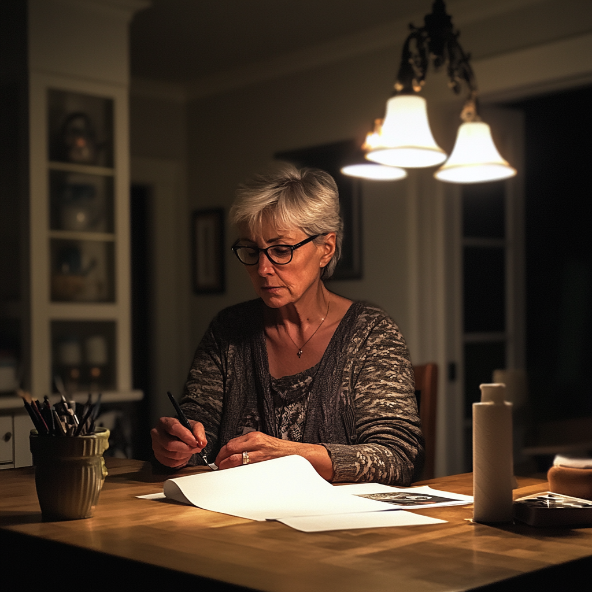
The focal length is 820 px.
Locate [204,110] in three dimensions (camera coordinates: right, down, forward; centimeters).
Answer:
(-56, -115, 509)

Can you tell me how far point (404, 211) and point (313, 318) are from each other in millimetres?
2155

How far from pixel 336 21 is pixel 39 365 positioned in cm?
214

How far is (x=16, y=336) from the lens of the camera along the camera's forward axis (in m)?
3.41

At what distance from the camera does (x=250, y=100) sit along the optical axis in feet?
15.8

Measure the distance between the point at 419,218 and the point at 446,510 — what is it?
2.93 metres

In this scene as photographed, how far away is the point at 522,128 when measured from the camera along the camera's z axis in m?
4.19

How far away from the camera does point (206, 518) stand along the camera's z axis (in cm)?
112

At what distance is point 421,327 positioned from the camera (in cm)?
400

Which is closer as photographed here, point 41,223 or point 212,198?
point 41,223

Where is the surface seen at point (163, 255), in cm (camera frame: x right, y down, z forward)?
(-82, -25, 511)

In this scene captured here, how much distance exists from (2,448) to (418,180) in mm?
2751

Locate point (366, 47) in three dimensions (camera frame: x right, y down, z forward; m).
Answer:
(0.36, -1.26, 4.17)

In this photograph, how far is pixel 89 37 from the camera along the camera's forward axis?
139 inches

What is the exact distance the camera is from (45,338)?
336 cm

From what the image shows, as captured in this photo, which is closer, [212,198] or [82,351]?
[82,351]

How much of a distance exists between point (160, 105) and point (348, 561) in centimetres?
454

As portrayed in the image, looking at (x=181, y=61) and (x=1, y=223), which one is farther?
(x=181, y=61)

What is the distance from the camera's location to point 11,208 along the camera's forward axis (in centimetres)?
346

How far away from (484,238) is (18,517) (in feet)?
10.9

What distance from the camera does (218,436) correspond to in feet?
6.13

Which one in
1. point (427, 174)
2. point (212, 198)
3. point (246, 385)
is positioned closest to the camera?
point (246, 385)

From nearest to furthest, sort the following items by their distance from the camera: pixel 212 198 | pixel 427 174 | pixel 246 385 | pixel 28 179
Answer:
pixel 246 385 → pixel 28 179 → pixel 427 174 → pixel 212 198
